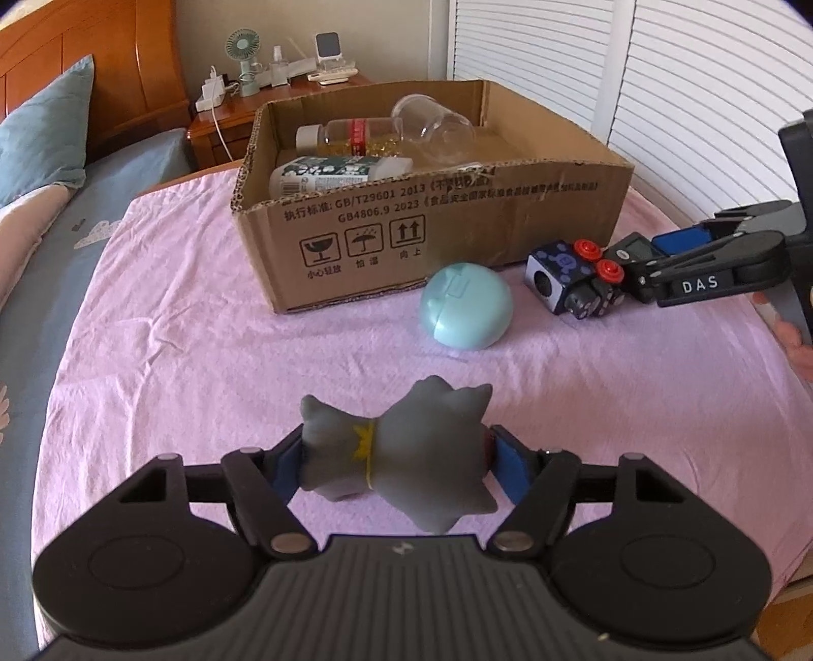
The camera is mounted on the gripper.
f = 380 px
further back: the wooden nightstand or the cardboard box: the wooden nightstand
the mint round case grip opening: 5.1 cm
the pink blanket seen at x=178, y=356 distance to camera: 20.6 cm
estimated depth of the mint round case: 19.8 cm
